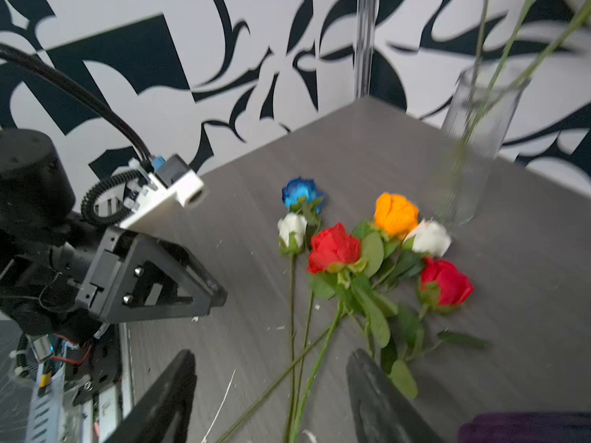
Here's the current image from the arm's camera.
Measuring sideways from the white rose located at x=431, y=236, which edge of the frame, left or right, could a ruler reach in the shortest distance?
right
Would the white rose located at x=431, y=236 survive a crop that discards the left half of the image?
yes
